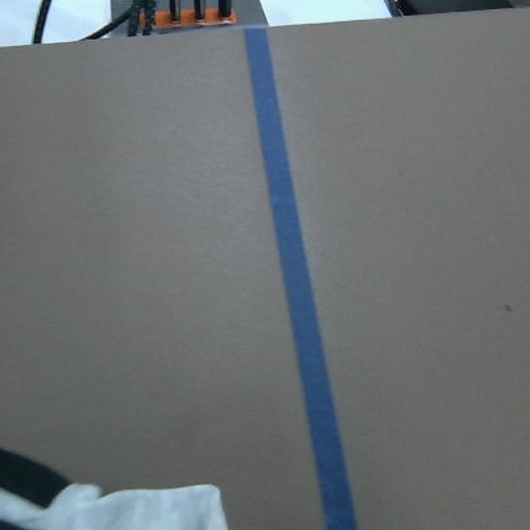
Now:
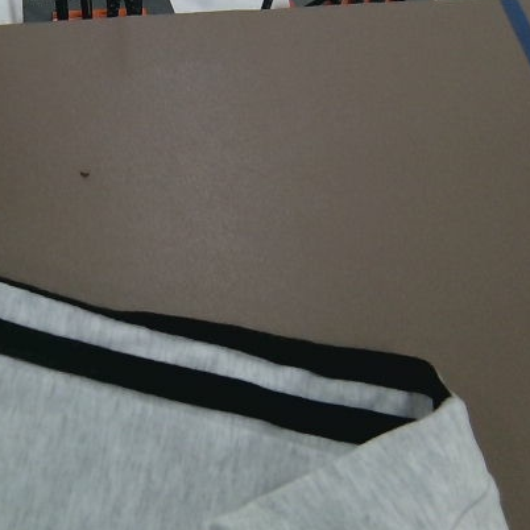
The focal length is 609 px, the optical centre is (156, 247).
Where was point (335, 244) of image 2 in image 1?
out of view
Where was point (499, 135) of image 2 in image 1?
[190, 194]
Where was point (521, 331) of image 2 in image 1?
[139, 422]
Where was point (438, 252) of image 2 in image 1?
[75, 328]
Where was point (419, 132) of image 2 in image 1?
[100, 191]
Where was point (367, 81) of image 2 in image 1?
[60, 131]
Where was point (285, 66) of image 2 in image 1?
out of view
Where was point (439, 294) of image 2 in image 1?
[61, 376]
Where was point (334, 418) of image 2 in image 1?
out of view
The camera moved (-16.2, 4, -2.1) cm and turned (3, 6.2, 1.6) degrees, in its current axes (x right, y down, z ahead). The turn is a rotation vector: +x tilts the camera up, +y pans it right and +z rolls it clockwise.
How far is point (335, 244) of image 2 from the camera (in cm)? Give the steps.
Same point in image 1: out of view, so can't triangulate
Estimated depth: about 23.6 cm
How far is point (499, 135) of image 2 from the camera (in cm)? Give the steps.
Same point in image 1: (190, 194)
Lens distortion: small
Corrected for the turn = (190, 194) rotated by (-3, -6.2, -1.6) degrees = (123, 226)
Parallax in x = 123 - 499 = -376 px
Pixels from centre = 123 - 156 = -33 px
Depth = (focal length * move right - pixels from centre * move ahead) / parallax = (609 * (-16.2) - (-33) * (-2.1)) / (-376) = (-9865.8 - 69.3) / (-376) = -9935.1 / (-376) = 26.4 cm
